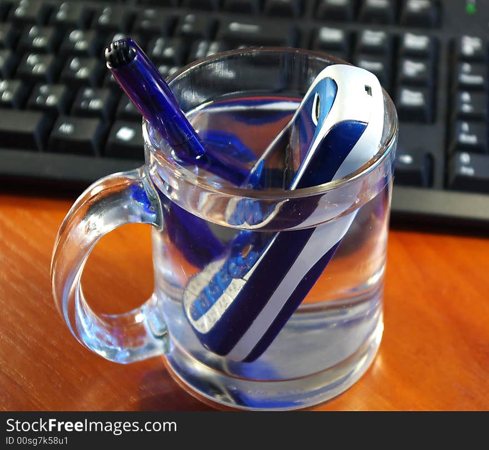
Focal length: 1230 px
Query: Is it the keyboard key at column 256, row 33 or the mug handle at column 76, row 252 that's closer to the camera?
Result: the mug handle
Query: is the blue pen at column 165, row 110 further away than 20 cm from cam
Answer yes or no.
Result: yes
Query: Give an estimate of the distance between the blue and white mobile phone at column 292, row 255 and the blue pen at column 165, row 110.
Result: 5.9 cm
Query: How far does the blue and white mobile phone at column 292, row 255 lie from the point of view of this shot?
Result: 37.8 cm
Query: Work out whether the spot at pixel column 183, row 143 or the spot at pixel column 125, row 292 is the more distant one.
Result: the spot at pixel column 125, row 292
